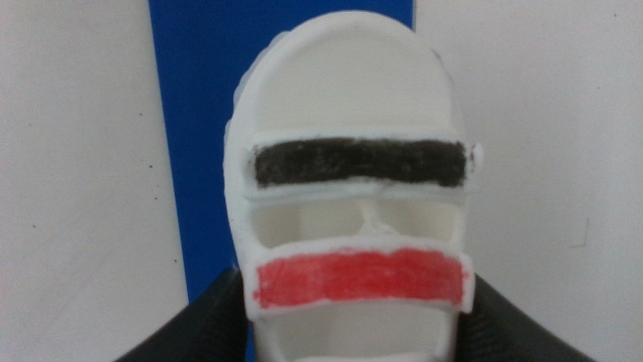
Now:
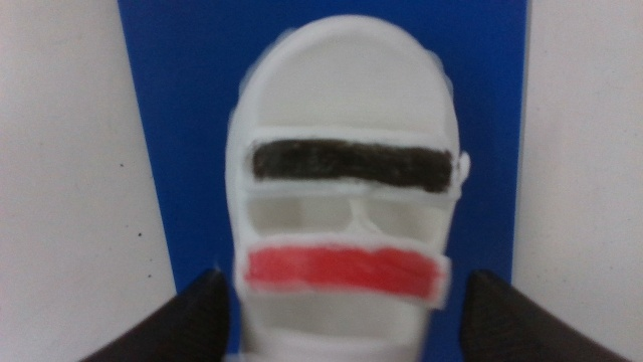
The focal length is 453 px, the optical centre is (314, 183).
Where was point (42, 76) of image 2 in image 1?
[91, 59]
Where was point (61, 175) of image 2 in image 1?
[98, 130]
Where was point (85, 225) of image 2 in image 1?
[113, 168]
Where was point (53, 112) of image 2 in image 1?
[97, 85]
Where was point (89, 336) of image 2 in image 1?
[108, 253]
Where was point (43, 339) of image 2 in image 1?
[71, 256]
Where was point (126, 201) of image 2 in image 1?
[145, 151]
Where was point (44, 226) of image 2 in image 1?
[81, 168]
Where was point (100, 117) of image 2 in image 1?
[131, 89]
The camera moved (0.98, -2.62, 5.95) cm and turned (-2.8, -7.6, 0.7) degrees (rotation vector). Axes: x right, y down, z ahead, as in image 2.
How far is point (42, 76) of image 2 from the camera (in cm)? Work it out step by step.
Same point in image 1: (91, 59)
Lens distortion: small
Without the rotation = (91, 59) rotated by (2.8, 7.6, -0.7) degrees = (157, 45)
Disparity in x = 157 - 42 = 115 px
Pixels from centre = 157 - 314 = -157 px
Depth = (focal length × move right - pixels from centre × move ahead) / disparity = (453 × 0.98 - (-157) × 5.95) / 115 = (443.94 - (-934.15)) / 115 = 1378.09 / 115 = 12.0 cm
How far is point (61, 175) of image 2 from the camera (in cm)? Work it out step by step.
Same point in image 1: (98, 130)
Lens distortion: small
Without the rotation = (98, 130) rotated by (2.8, 7.6, -0.7) degrees = (166, 113)
Disparity in x = 166 - 61 = 105 px
Pixels from centre = 166 - 314 = -148 px
Depth = (focal length × move right - pixels from centre × move ahead) / disparity = (453 × 0.98 - (-148) × 5.95) / 105 = (443.94 - (-880.6)) / 105 = 1324.54 / 105 = 12.6 cm
